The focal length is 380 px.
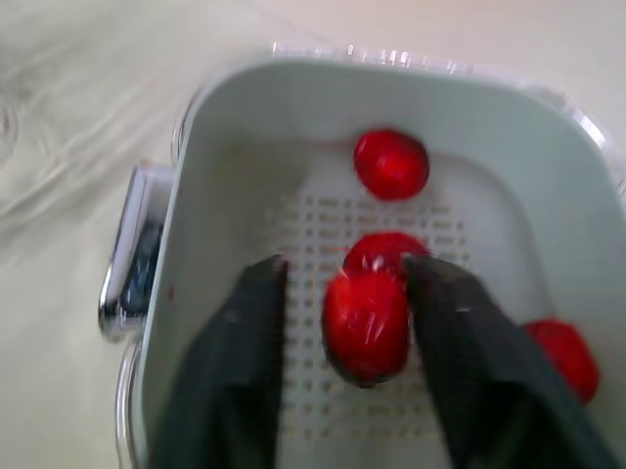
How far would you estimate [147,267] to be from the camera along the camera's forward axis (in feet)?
0.32

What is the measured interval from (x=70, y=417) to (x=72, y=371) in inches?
0.64

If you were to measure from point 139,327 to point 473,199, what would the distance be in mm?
139

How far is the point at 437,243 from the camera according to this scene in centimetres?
16.4

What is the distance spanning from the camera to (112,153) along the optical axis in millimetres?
191

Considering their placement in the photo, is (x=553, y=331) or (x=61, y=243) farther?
(x=61, y=243)

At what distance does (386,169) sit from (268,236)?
0.06 metres

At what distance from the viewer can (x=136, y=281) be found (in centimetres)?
9.4

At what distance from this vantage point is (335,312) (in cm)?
8.3

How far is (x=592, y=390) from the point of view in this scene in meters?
0.12

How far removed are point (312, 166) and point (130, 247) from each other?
0.09 m

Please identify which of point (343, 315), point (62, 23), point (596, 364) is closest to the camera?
point (343, 315)

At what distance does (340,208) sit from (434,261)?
0.08 m

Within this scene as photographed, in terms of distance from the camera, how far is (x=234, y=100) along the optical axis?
131 mm

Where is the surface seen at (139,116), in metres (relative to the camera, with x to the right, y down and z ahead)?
(-0.093, -0.064, 0.202)

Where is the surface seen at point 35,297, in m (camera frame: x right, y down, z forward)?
(-0.115, 0.025, 0.156)

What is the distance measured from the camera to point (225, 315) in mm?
73

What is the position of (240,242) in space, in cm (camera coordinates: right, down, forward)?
(-3.1, 0.3, 15.7)

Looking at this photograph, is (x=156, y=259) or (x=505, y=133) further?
(x=505, y=133)

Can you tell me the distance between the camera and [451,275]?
8.2 centimetres

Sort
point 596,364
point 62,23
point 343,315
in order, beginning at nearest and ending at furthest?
1. point 343,315
2. point 596,364
3. point 62,23

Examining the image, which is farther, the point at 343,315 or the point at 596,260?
the point at 596,260

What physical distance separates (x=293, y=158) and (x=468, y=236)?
0.08m
